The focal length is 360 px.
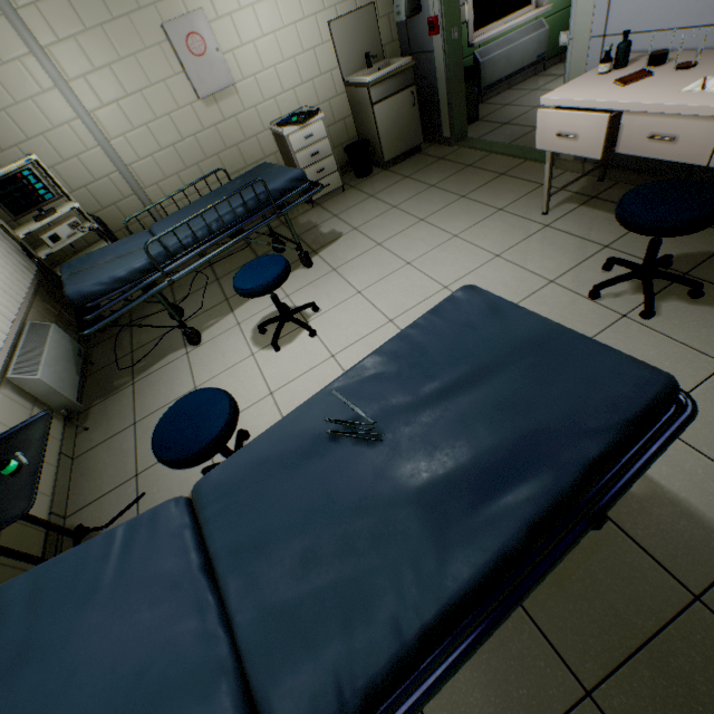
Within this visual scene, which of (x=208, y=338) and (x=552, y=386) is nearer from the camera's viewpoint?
(x=552, y=386)

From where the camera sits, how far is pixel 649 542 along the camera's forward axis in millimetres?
1361

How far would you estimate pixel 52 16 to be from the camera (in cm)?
302

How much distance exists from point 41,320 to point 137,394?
130cm

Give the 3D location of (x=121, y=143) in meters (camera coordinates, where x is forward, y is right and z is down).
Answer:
(3.66, -2.42, -2.19)

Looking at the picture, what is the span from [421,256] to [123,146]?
330 cm

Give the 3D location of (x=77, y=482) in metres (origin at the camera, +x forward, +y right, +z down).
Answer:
(2.44, -1.91, 0.86)

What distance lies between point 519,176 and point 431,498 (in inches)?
143

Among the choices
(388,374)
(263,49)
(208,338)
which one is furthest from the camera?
(263,49)

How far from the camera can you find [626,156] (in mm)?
2826

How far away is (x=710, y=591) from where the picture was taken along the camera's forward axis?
4.03 feet

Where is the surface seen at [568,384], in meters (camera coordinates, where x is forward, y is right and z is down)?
(1.00, 0.59, 0.08)

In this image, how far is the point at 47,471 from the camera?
2359 millimetres

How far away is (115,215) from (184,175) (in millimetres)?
882

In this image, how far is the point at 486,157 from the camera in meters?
3.98

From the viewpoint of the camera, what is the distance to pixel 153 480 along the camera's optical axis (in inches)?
89.1

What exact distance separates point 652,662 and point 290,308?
2825 mm

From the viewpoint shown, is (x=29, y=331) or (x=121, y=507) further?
(x=29, y=331)

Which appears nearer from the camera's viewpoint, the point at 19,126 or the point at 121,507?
the point at 121,507

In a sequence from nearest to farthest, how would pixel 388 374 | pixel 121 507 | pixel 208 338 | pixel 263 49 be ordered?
1. pixel 388 374
2. pixel 121 507
3. pixel 208 338
4. pixel 263 49

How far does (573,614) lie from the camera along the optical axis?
129cm

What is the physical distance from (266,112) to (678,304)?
4.33 m

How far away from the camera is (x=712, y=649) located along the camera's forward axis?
44.9 inches
